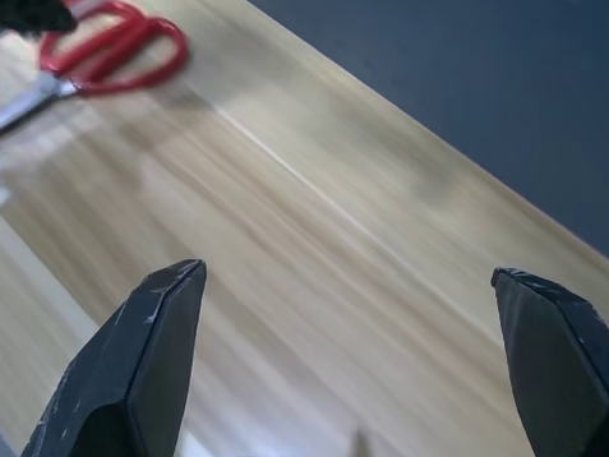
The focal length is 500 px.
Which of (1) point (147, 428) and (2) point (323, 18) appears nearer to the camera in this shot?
(1) point (147, 428)

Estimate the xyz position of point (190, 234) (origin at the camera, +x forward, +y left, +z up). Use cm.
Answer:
(26.8, 6.0, -0.3)

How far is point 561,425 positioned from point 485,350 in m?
0.164

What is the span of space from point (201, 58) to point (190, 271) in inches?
10.90

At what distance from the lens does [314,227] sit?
28.1 cm

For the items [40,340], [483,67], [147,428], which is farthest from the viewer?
[483,67]

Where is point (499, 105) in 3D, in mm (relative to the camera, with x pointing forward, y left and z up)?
(297, -114, 72)

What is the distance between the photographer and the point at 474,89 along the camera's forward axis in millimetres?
304

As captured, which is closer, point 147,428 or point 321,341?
point 147,428

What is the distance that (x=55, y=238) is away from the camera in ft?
0.842

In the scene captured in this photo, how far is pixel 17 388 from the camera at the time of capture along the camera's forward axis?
0.680ft

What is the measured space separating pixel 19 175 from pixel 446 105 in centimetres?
25.4

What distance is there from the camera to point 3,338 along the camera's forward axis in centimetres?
22.0

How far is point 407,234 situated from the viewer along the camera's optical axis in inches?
11.20

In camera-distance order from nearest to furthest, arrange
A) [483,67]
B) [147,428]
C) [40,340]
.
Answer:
[147,428] < [40,340] < [483,67]

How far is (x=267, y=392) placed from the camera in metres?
0.220

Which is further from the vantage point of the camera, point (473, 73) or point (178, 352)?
point (473, 73)

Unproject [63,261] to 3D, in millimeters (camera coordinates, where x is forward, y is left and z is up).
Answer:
(249, 118, -16)

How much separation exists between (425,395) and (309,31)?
268mm

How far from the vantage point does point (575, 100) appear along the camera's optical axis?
0.266m

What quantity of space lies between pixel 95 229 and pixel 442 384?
7.45 inches

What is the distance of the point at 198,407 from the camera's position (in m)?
0.213

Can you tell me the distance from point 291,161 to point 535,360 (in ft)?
0.741
